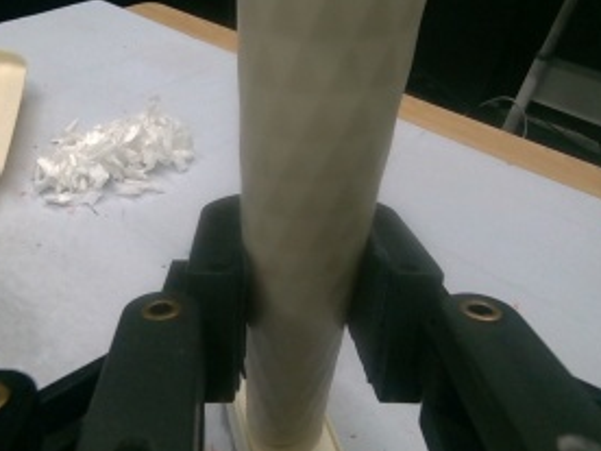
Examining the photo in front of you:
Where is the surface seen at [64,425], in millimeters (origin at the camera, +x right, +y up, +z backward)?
(-32, -27, -62)

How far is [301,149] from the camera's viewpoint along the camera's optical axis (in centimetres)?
6.8

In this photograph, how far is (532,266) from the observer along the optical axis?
338mm

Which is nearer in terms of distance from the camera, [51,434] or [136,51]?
[51,434]

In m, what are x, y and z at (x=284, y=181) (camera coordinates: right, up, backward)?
(-0.003, 0.007, -0.072)

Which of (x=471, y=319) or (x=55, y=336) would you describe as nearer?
(x=471, y=319)

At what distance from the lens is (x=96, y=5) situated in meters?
0.641

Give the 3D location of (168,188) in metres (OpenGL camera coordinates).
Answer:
(-0.101, 0.028, -0.354)

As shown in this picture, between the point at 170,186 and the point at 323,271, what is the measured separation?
0.964ft

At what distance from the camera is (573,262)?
347 millimetres

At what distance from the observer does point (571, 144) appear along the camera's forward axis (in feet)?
5.896

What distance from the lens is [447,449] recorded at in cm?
7.0

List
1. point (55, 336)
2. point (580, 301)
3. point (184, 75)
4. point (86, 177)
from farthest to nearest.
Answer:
1. point (184, 75)
2. point (86, 177)
3. point (580, 301)
4. point (55, 336)

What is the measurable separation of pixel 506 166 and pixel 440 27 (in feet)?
5.373

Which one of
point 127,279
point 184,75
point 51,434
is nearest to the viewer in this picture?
point 51,434

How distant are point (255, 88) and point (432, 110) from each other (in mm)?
511

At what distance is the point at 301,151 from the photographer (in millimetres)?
68

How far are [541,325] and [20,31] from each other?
619mm

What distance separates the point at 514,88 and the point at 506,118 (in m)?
0.111

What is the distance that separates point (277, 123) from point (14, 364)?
0.235 meters

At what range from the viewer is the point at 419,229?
1.160 feet

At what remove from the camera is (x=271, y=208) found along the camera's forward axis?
76 mm

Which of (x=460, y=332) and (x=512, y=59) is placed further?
(x=512, y=59)
